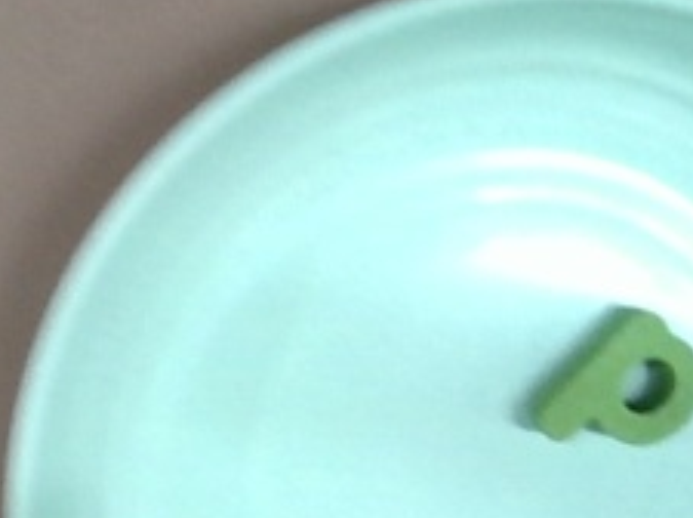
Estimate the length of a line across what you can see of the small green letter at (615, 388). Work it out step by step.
Physical size ≈ 2.5 cm
Edges: (576, 352), (667, 435)
Size in the image = √((667 − 576)² + (435 − 352)²) = 123 px
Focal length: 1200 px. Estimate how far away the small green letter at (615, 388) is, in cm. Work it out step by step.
Depth = focal length × physical size / size in the image = 1200 × 2.5 / 123 = 24.4 cm
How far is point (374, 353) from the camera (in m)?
0.240
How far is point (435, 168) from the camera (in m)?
0.231
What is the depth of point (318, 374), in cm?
24.0
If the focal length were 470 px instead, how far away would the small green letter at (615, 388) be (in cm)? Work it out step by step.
Depth = focal length × physical size / size in the image = 470 × 2.5 / 123 = 9.6 cm
